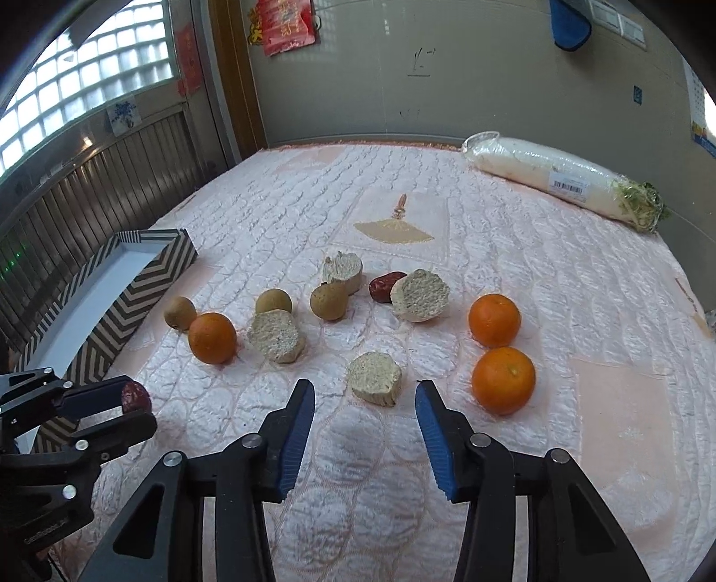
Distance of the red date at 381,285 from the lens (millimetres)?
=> Around 177 mm
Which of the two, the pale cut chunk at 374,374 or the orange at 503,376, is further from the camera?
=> The pale cut chunk
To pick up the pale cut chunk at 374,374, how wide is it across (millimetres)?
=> Around 27 mm
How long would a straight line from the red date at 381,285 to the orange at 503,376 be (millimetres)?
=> Around 95 mm
